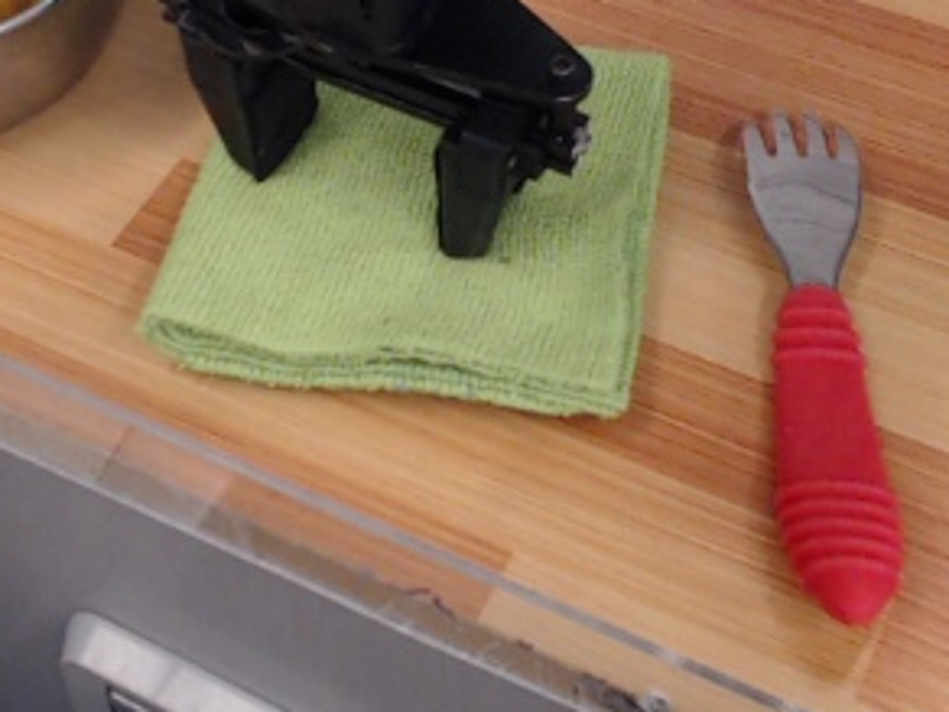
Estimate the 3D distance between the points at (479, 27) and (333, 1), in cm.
3.1
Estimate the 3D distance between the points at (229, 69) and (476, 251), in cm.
6.8
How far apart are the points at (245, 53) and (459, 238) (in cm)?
6.3
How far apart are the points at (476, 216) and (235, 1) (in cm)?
6.9
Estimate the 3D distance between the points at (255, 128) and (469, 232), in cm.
5.5
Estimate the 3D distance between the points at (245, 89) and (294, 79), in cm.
2.5
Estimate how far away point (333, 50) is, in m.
0.402
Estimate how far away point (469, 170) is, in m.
0.411
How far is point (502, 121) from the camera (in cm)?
40.6
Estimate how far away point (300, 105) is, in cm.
46.8
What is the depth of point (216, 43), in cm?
42.5
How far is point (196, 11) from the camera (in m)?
0.428
